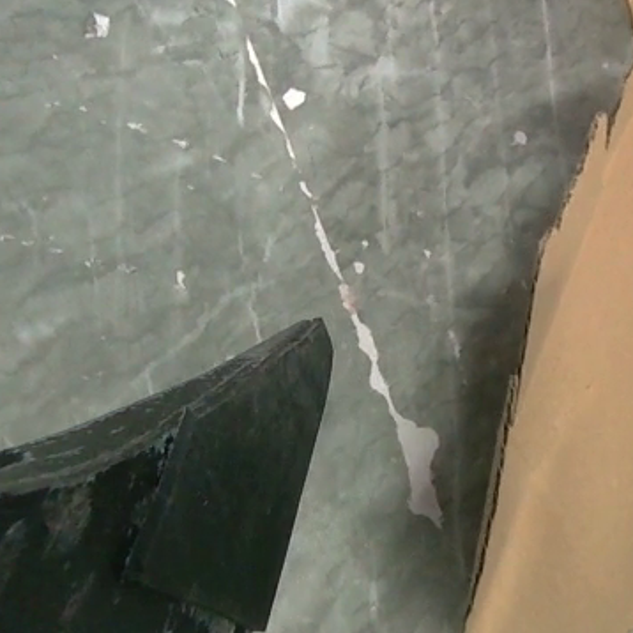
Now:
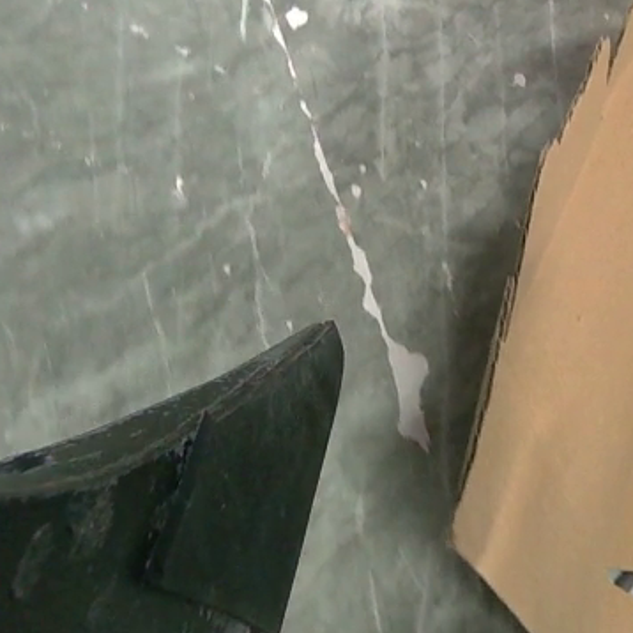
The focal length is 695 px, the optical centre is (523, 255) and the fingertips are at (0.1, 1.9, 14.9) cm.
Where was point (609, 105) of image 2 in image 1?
[609, 169]
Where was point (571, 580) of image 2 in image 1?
out of view
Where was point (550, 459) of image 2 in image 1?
[565, 523]
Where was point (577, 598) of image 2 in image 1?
out of view
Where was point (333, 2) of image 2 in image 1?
[330, 79]
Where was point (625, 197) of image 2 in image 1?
[629, 258]
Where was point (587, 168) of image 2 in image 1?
[591, 232]
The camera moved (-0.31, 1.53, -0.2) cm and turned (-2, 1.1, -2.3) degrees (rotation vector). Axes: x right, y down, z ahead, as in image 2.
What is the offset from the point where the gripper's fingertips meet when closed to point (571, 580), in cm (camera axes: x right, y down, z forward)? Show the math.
Match in image 1: out of view, so can't triangulate
Depth ~ 23.5 cm
Right of the camera = (x - centre x) * depth / focal length = (571 - 523) * 23.5 / 695 = 1.6 cm
Down from the camera = (y - centre y) * depth / focal length = (580 - 255) * 23.5 / 695 = 11.0 cm
Offset = (right, down, depth) - fingertips = (1.6, 11.0, 23.5) - (0.1, 1.9, 14.9) = (1.5, 9.1, 8.6) cm
Between the fingers? no
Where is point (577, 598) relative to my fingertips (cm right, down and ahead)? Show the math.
Match in image 1: out of view, so can't triangulate
Depth ~ 24.4 cm
Right of the camera = (x - centre x) * depth / focal length = (577 - 523) * 24.4 / 695 = 1.9 cm
Down from the camera = (y - centre y) * depth / focal length = (598 - 255) * 24.4 / 695 = 12.0 cm
Offset = (right, down, depth) - fingertips = (1.9, 12.0, 24.4) - (0.1, 1.9, 14.9) = (1.8, 10.1, 9.5) cm
Between the fingers? no
